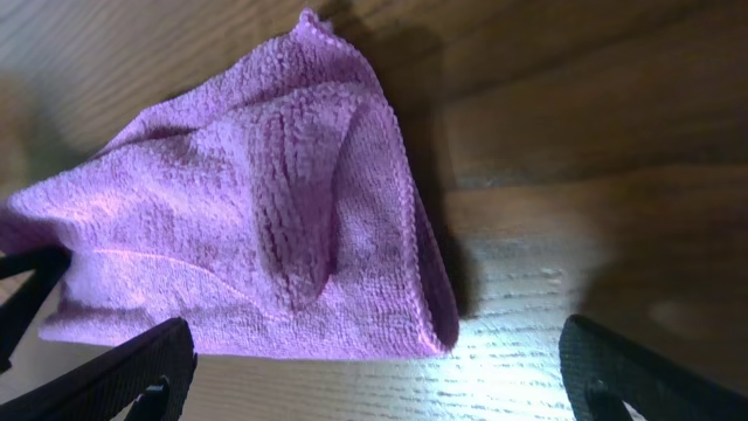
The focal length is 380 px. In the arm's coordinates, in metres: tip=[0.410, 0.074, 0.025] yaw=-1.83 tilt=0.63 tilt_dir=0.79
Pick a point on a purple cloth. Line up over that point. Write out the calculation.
Purple cloth: at (240, 222)
Where the gripper would land: (408, 318)
Offset right in the picture ≈ -0.071 m
Offset up in the picture ≈ 0.023 m
Picture right, in the arm's axes = (cos(yaw), sin(yaw)) = (cos(-1.83), sin(-1.83)) = (-0.256, -0.967)
Picture up, in the arm's axes = (-sin(yaw), cos(yaw)) = (0.967, -0.256)
Move = offset right · picture right + offset up · picture up = -0.071 · (-0.256, -0.967) + 0.023 · (0.967, -0.256) = (0.040, 0.063) m
New position = tip + move = (0.410, 0.074) + (0.040, 0.063) = (0.450, 0.137) m
Length of the move = √(0.040² + 0.063²) = 0.075 m
Lined up before moving (within 0.02 m)? 0.075 ≥ 0.02, so no
